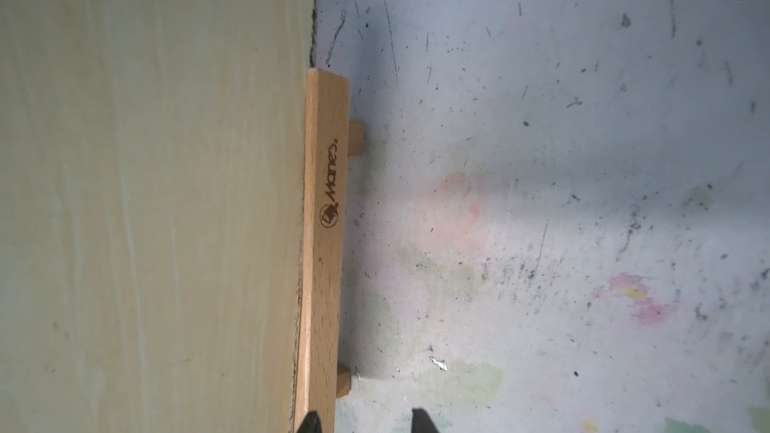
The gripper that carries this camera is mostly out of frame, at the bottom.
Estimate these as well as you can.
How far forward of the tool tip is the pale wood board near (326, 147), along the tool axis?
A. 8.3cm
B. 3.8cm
A.
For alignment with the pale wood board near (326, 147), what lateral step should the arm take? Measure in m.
Left: 0.016m
